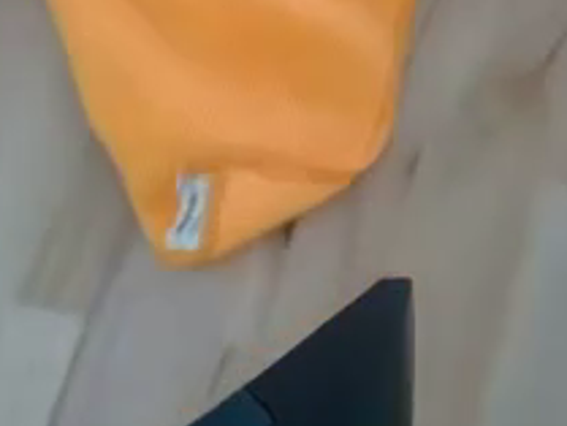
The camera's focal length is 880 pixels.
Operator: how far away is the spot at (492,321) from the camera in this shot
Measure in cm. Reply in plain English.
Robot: Estimated at 30.1 cm.
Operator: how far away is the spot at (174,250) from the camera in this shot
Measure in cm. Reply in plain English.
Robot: Estimated at 29.3 cm.
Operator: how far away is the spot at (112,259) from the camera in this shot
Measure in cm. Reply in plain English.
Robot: Estimated at 30.2 cm.
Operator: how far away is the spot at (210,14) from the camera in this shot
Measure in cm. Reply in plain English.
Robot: Estimated at 29.2 cm.
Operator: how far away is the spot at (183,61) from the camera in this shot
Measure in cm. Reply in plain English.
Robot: Estimated at 29.0 cm.
